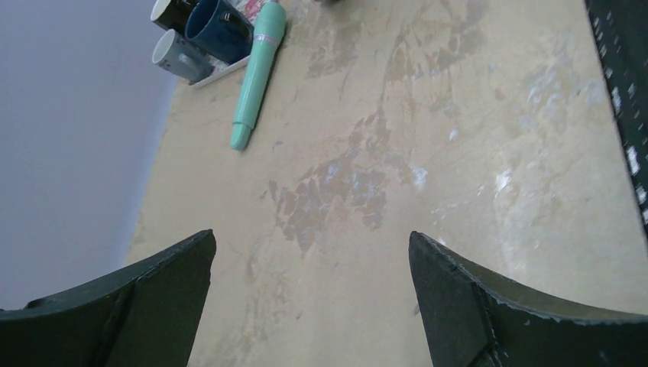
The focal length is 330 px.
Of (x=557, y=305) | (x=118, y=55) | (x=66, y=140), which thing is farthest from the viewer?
(x=118, y=55)

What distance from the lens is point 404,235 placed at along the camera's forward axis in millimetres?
287

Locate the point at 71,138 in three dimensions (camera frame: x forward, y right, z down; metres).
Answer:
(0.586, -0.465, -0.086)

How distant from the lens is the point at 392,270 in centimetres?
28.3

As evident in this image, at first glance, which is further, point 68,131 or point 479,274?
point 68,131

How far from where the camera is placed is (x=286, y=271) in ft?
1.157

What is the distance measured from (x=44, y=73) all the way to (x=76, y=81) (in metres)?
0.046

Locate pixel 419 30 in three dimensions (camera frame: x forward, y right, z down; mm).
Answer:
(354, 98, -169)

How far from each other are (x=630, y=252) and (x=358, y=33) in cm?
34.9

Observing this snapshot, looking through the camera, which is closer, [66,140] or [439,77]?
[439,77]

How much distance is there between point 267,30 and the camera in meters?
0.484

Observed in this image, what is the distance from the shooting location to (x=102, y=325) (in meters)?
0.073

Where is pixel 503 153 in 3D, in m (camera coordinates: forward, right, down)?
(0.260, 0.139, -0.026)

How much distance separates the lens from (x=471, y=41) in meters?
0.311

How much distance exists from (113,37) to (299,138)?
0.544 metres

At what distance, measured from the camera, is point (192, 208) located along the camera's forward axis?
1.674 feet

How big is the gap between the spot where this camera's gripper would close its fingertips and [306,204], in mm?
220

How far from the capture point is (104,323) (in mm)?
73

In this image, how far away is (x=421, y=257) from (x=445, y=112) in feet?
0.692

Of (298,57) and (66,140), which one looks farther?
(66,140)

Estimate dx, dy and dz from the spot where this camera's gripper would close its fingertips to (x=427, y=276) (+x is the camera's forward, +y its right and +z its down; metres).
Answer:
(-0.027, 0.044, 0.009)

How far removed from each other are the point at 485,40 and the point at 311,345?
327mm

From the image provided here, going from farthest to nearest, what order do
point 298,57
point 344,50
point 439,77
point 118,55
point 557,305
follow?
point 118,55 → point 298,57 → point 344,50 → point 439,77 → point 557,305

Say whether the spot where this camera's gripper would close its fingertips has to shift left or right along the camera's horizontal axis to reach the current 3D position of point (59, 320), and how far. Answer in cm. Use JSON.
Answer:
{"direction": "left", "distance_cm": 4.3}

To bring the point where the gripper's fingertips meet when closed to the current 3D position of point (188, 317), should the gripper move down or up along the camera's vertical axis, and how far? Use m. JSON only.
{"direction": "down", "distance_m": 0.023}

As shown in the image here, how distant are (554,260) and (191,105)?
0.630m

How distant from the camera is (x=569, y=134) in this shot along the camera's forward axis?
9.30 inches
